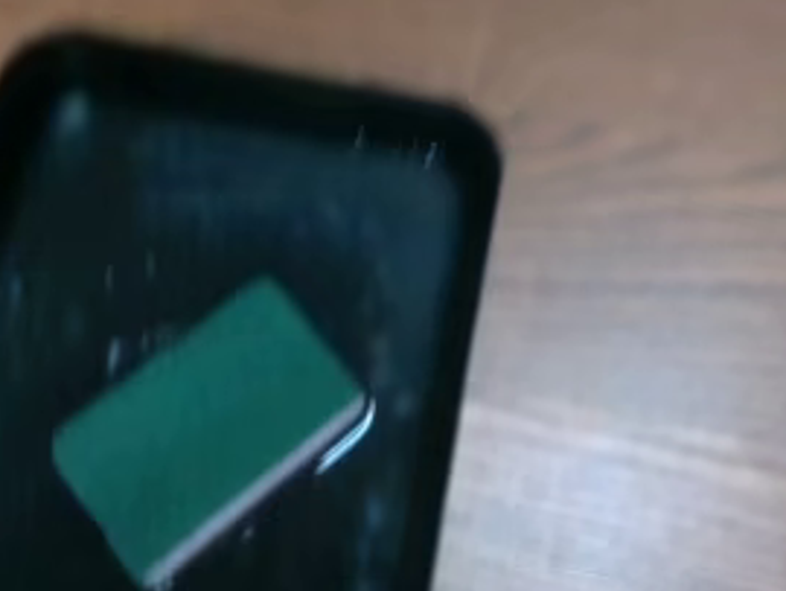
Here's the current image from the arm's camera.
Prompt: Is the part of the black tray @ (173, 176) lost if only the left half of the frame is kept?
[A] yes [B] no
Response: B

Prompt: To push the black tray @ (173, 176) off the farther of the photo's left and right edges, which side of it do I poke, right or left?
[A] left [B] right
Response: A

